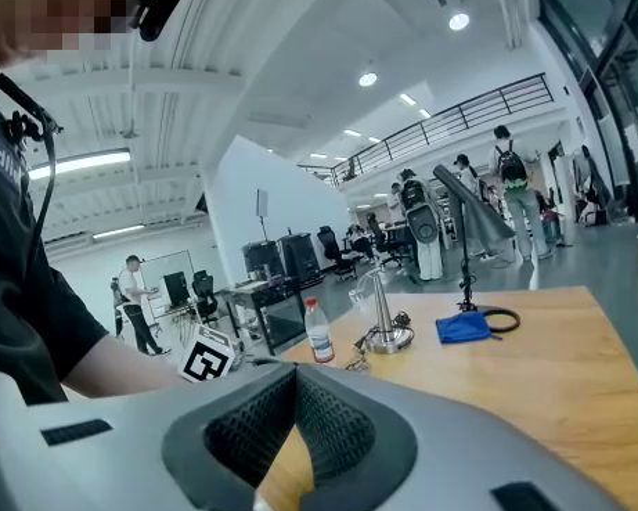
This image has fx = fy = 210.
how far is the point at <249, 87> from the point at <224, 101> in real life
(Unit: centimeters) Approximately 50.3 cm.
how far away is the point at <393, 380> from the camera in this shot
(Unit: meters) Approximately 0.470 m.
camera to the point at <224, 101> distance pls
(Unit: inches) Approximately 74.6 in.
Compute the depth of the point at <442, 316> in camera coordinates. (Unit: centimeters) Approximately 70.4 cm.
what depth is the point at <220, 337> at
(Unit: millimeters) Approximately 289 mm.
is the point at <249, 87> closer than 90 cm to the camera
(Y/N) N.
